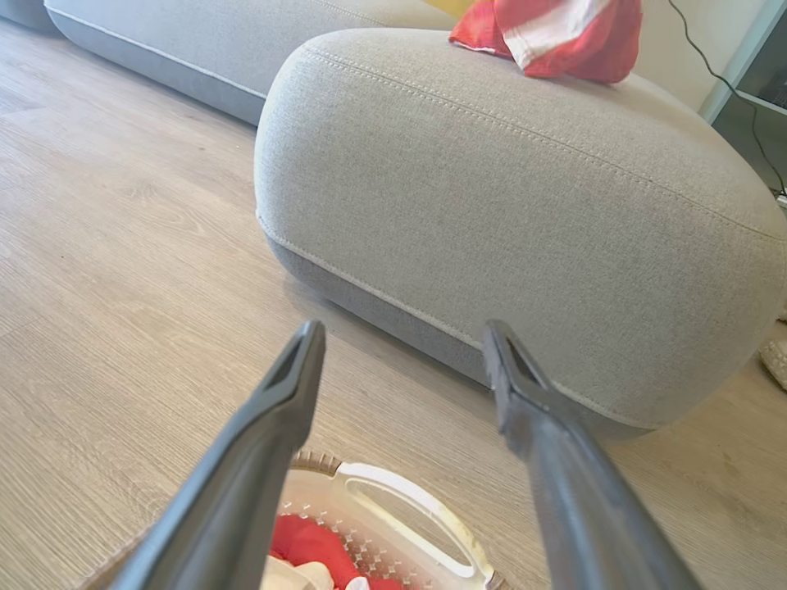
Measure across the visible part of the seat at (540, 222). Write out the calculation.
Actual size ≈ 53.5 cm
Opposite edges: (263, 106), (775, 320)
Size in pixels = √((775 − 263)² + (320 − 106)²) = 555 px
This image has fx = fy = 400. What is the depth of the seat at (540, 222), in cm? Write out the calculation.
Depth = focal length × actual size ÷ size in pixels = 400 × 53.5 ÷ 555 = 38.6 cm
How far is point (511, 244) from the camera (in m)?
0.370
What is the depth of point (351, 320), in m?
0.576
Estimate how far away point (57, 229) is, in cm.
56.7
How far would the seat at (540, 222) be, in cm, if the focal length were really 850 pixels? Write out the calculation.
Depth = focal length × actual size ÷ size in pixels = 850 × 53.5 ÷ 555 = 81.9 cm
